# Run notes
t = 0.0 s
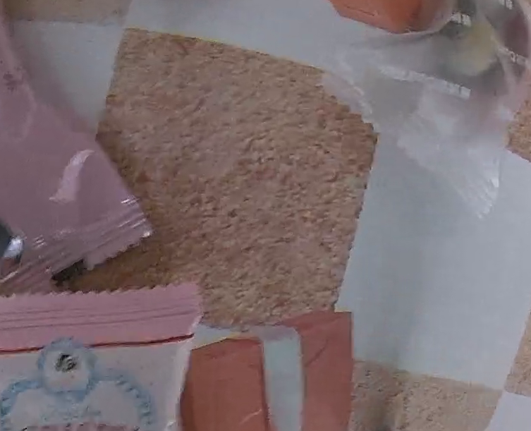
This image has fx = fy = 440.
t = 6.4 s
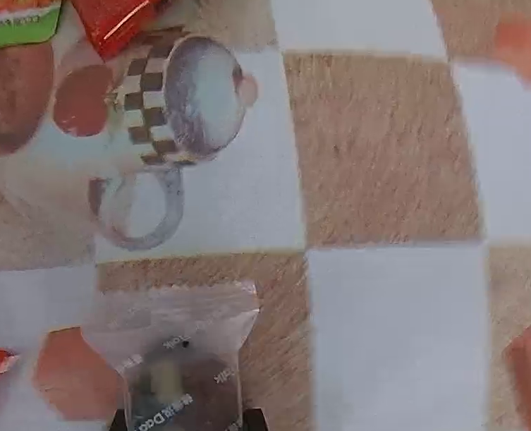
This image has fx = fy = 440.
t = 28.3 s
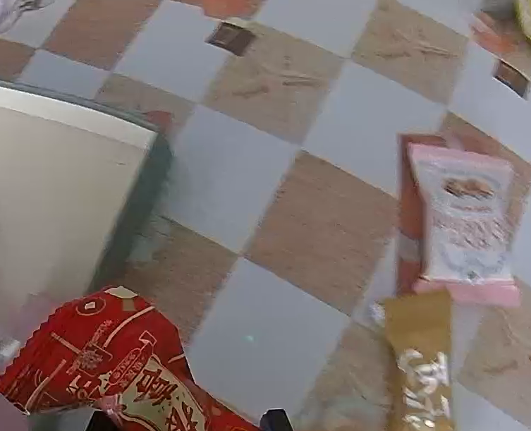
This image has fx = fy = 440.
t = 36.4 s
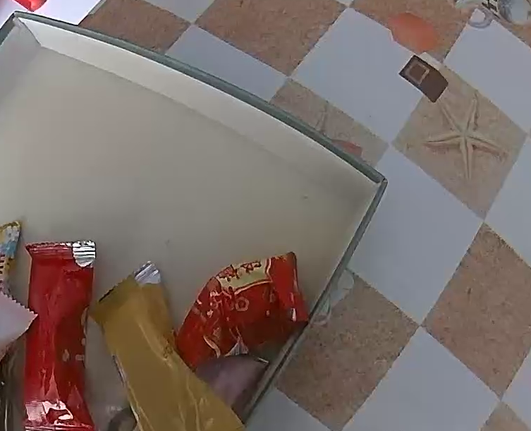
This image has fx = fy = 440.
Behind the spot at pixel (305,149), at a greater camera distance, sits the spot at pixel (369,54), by 3.4 cm.
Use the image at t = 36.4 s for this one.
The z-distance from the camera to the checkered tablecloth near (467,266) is 20.0 cm.
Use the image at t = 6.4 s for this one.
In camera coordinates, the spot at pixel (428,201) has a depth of 14.2 cm.
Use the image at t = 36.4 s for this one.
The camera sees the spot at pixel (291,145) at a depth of 19.3 cm.
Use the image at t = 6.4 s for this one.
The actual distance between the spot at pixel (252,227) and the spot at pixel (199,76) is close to 5.2 cm.
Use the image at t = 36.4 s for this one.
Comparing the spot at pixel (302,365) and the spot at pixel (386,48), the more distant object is the spot at pixel (386,48).
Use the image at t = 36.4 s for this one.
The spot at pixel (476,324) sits 19.4 cm from the camera.
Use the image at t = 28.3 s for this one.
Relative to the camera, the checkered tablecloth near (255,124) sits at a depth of 23.1 cm.
